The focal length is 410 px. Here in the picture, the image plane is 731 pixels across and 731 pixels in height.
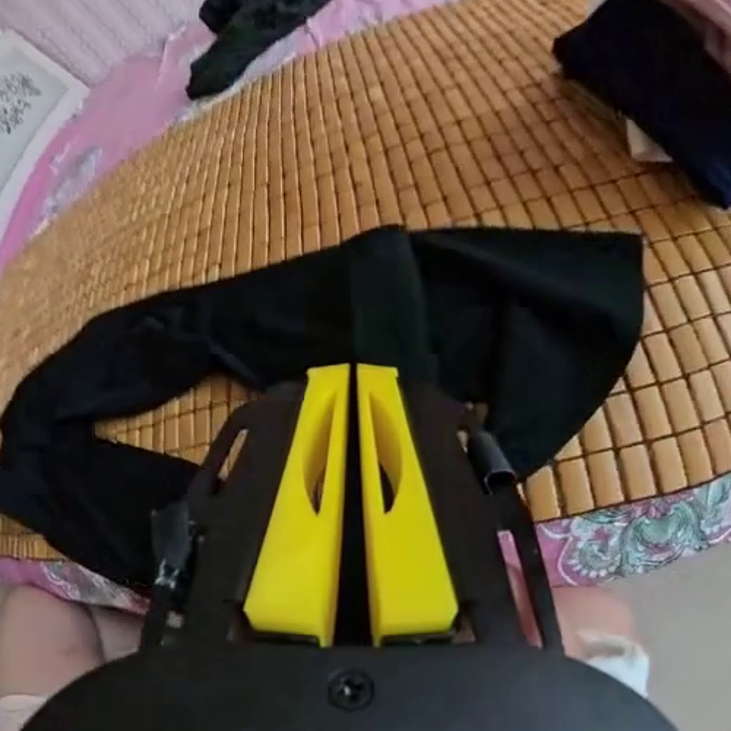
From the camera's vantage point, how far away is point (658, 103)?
26.9cm

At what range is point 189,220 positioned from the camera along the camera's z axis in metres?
0.56

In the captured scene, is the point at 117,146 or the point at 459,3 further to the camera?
the point at 117,146

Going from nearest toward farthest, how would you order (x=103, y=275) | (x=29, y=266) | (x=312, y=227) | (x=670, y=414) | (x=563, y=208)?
(x=670, y=414) → (x=563, y=208) → (x=312, y=227) → (x=103, y=275) → (x=29, y=266)

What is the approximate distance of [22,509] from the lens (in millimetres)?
440

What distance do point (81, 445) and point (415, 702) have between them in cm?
56.8

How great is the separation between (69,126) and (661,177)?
1827 mm

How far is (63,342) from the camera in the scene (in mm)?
596

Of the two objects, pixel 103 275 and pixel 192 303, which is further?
pixel 103 275

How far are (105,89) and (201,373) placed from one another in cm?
153.1

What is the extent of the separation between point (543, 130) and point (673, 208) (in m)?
0.17

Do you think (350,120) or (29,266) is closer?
(350,120)

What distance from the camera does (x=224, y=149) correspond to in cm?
60.6

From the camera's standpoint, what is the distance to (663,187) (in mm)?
312

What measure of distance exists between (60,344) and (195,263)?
33.1 centimetres

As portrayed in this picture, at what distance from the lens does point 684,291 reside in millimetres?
278

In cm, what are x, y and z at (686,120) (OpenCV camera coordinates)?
(28.1, -21.2, 25.4)

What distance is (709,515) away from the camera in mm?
227

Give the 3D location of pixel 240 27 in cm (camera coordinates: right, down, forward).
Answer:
(-27.4, -75.7, 70.6)

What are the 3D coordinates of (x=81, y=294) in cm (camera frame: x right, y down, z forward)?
(-51.1, -12.9, 62.5)

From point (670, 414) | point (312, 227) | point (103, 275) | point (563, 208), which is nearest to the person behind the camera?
point (670, 414)

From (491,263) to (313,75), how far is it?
20.55 inches

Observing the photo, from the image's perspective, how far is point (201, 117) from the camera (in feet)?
2.28
